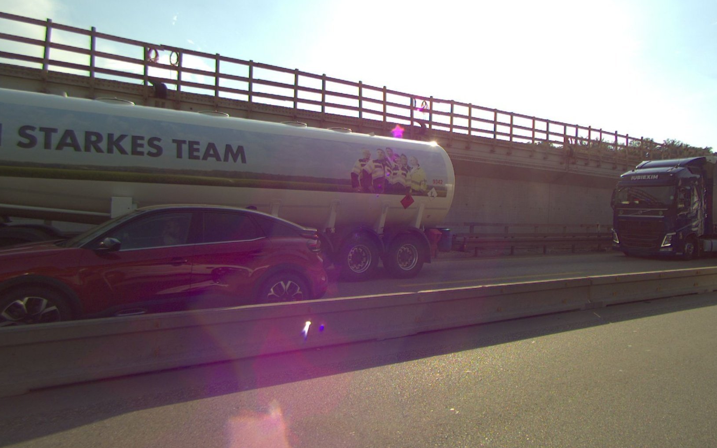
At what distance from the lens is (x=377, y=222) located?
34.9 ft

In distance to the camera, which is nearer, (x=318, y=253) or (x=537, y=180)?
(x=318, y=253)

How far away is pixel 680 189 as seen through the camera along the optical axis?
15921 millimetres

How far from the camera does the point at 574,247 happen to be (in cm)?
2012

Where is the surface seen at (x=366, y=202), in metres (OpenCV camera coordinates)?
(0.20, -0.48, 9.89)

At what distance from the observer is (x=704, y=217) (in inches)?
689

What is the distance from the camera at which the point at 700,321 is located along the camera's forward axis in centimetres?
634

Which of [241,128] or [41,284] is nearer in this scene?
[41,284]

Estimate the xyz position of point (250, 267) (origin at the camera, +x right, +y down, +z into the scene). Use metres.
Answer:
(-1.35, 0.52, 5.48)

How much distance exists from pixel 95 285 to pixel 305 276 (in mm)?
2366

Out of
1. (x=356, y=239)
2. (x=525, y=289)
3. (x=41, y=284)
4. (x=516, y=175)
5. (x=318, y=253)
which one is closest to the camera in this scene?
(x=41, y=284)

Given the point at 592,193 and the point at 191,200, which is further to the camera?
the point at 592,193

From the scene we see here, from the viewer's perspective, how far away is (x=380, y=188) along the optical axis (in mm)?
9931

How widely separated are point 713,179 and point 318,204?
17.7 m

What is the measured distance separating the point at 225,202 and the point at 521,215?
18651 millimetres

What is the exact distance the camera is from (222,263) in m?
5.26

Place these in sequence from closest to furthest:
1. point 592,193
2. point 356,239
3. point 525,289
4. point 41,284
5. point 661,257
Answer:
point 41,284 < point 525,289 < point 356,239 < point 661,257 < point 592,193

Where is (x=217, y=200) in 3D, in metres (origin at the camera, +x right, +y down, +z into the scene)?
(-2.68, -0.43, 8.26)

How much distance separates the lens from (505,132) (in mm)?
20786

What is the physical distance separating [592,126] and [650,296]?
1903 cm

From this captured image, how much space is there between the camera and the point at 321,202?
9342 millimetres

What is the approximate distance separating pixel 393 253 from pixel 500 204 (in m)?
13.9

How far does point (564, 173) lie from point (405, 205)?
16968 millimetres
